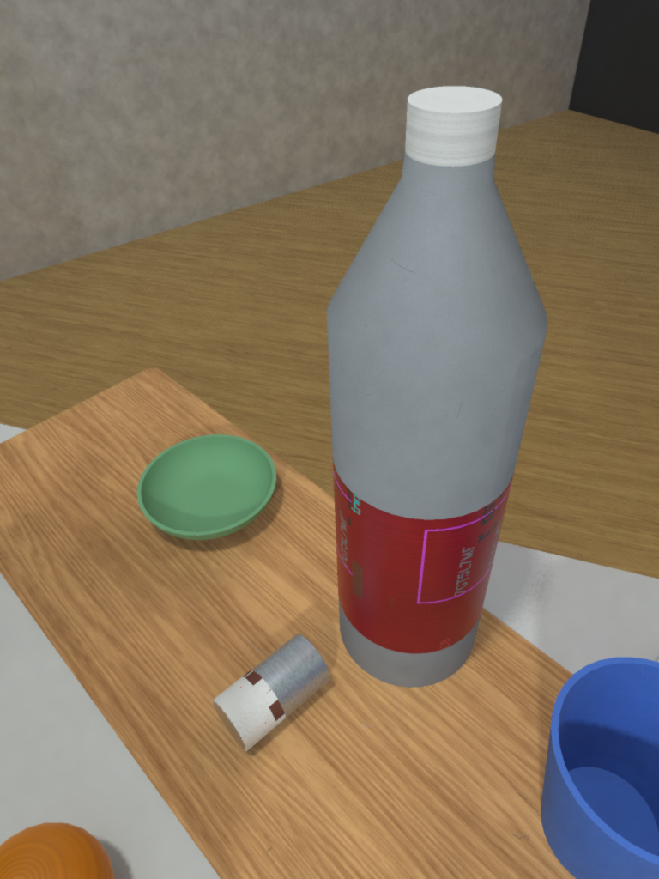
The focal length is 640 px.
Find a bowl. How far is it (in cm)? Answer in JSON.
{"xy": [207, 487], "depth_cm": 50.5}
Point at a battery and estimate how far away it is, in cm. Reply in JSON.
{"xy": [271, 691], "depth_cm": 35.1}
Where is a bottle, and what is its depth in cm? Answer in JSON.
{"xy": [429, 396], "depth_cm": 23.2}
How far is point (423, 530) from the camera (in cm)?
28.3
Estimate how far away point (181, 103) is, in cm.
237.2
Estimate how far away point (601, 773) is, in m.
0.340
